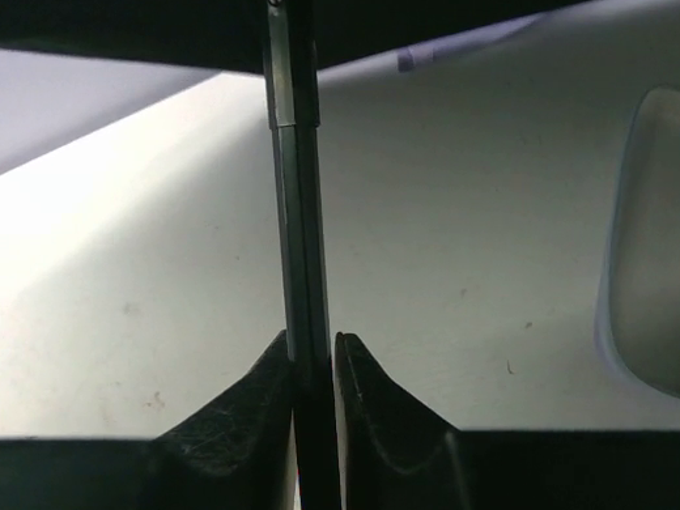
Question: Nearer to camera: the shaft @ (296, 198), or the surface at (149, 68)? Use a full sentence.
Answer: Looking at the shaft @ (296, 198) and the surface at (149, 68), what sits nearer the lens is the shaft @ (296, 198).

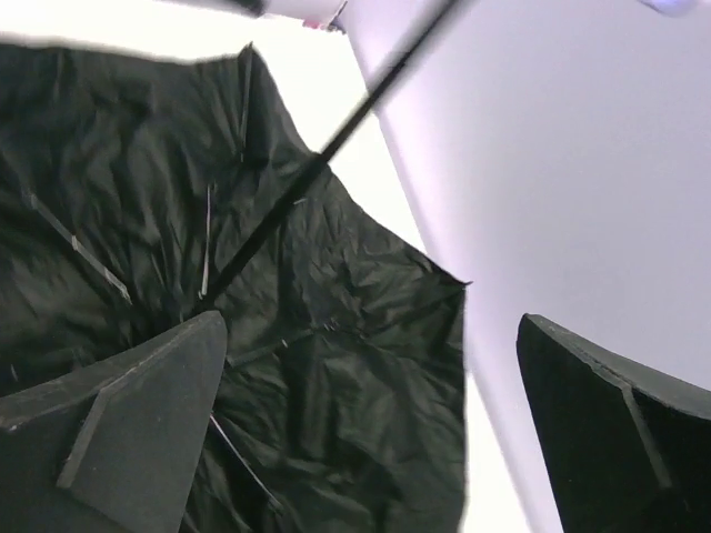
Question: Nearer to camera: the surface at (89, 110), or the surface at (653, 58)? Use a full sentence.
Answer: Looking at the surface at (89, 110) and the surface at (653, 58), what sits nearer the lens is the surface at (653, 58).

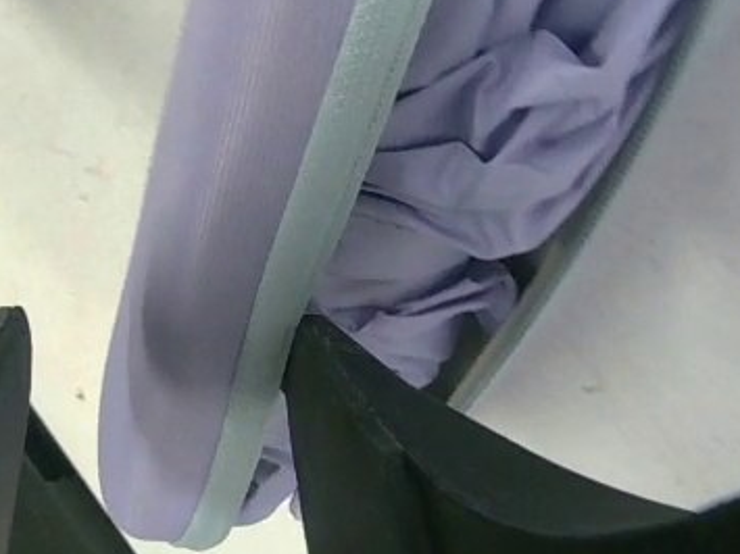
Question: Nearer to camera: the surface at (36, 394), or the surface at (236, 190)? Use a full sentence.
Answer: Looking at the surface at (36, 394) and the surface at (236, 190), what sits nearer the lens is the surface at (236, 190).

